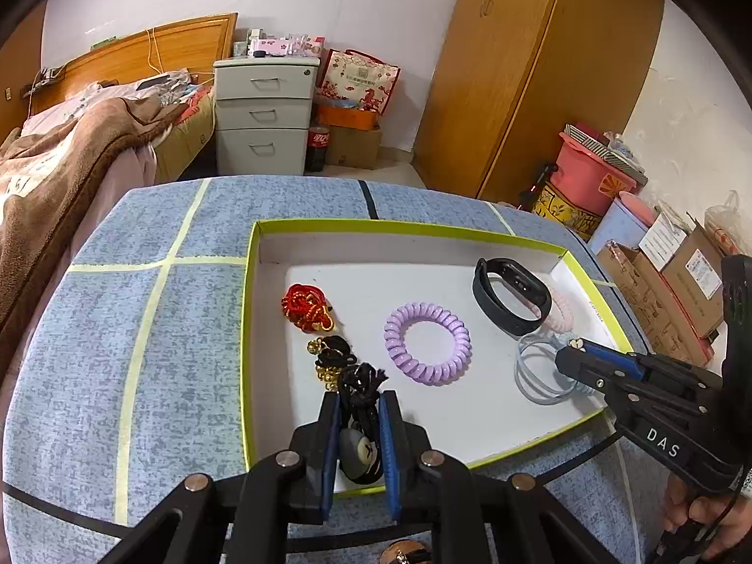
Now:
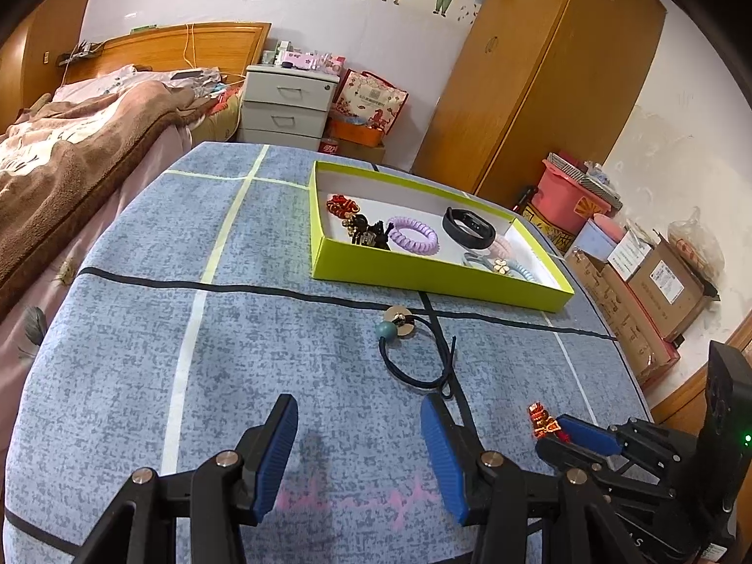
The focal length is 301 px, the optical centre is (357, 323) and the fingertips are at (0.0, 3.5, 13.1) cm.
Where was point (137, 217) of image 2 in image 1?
[33, 379]
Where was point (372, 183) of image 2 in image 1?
[356, 237]
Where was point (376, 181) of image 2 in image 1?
[363, 234]
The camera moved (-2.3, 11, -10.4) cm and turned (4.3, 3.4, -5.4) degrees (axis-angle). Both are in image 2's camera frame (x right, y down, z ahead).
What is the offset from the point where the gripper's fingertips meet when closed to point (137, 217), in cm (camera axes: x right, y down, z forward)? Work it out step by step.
In image 1: (33, 379)
Lens distortion: too large to triangulate
Depth by eye: about 19.0 cm
Right of the camera: about -18.5 cm
Down from the camera: about -8.9 cm
Offset = (right, down, depth) - fingertips = (-18.5, -8.9, 19.0) - (0.0, 3.5, 13.1) = (-18.5, -12.4, 5.9) cm
If I closed now, would that point be between the fingertips? no
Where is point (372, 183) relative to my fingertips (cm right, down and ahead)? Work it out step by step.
In image 1: (356, 237)
Lens distortion: too large to triangulate
Depth by eye: about 29.9 cm
Right of the camera: about 1.6 cm
Down from the camera: about -15.1 cm
Offset = (right, down, depth) - fingertips = (1.6, -15.1, 29.9) - (0.0, 3.5, 13.1) = (1.6, -18.6, 16.8) cm
If I closed now, would that point be between the fingertips? no
